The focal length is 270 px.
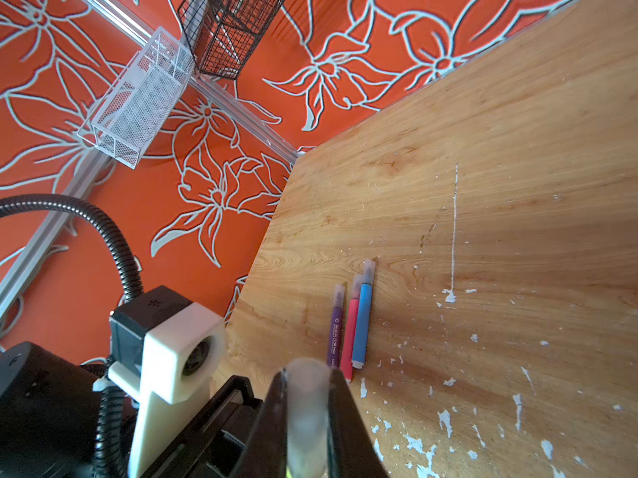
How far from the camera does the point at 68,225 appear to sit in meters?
0.553

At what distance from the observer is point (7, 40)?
0.507 metres

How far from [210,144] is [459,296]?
712 millimetres

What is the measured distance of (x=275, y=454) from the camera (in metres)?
0.062

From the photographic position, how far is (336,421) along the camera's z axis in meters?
0.071

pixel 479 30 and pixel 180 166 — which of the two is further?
pixel 180 166

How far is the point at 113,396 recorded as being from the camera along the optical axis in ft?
0.455

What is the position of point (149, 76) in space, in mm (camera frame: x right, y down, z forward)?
(-346, -311, 523)

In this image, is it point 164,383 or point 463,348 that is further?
point 463,348

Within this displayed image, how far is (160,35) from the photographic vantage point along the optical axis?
0.545 metres

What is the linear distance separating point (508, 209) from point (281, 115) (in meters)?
0.630

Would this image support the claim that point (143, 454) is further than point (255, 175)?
No

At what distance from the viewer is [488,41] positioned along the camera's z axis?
427 millimetres

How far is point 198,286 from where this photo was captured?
0.705 meters

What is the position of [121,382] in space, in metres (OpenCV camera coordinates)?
(-0.097, 0.065, 0.129)

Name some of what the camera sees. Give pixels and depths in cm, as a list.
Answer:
- purple marker [335, 327]: 38.3 cm

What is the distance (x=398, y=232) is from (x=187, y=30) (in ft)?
1.977

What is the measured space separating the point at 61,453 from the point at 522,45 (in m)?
0.592
